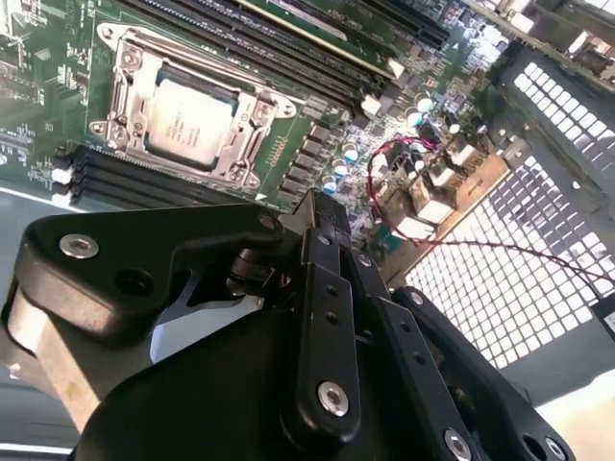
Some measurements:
Q1. between pixel (516, 160) and pixel (339, 172) which is further from camera
A1. pixel (339, 172)

Q2. Is pixel (281, 338) at a shallower depth than pixel (528, 178)?
A2. yes

Q3. Is the cpu at (186, 120) nearer than 0.4 m to the camera or not?
A3. yes

Q4. Give me the depth of pixel (340, 96). I need it in meters.
A4. about 0.203 m

Q5. Which one's further back, pixel (339, 151) or pixel (423, 32)?
A5. pixel (339, 151)

Q6. Distance, pixel (516, 160) to the cpu at (186, 120)? I need it in meters.
A6. about 0.180 m

